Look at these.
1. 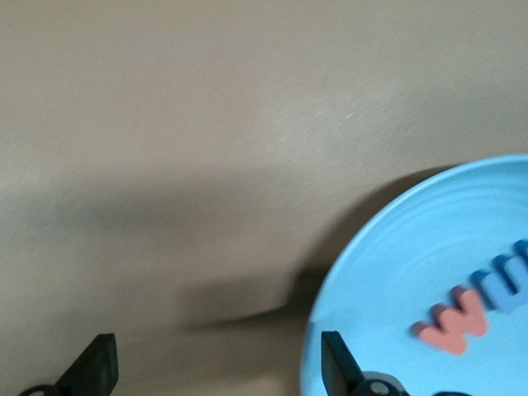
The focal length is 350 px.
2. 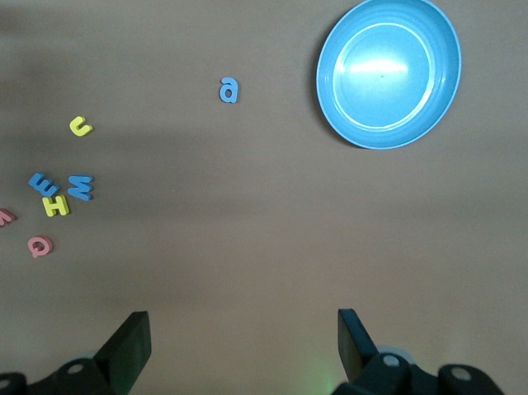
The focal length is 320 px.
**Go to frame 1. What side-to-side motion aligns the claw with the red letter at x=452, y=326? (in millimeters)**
Right by 117 millimeters

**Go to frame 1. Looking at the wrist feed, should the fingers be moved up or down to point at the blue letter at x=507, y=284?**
Up

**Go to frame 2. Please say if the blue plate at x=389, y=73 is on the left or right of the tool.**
Right

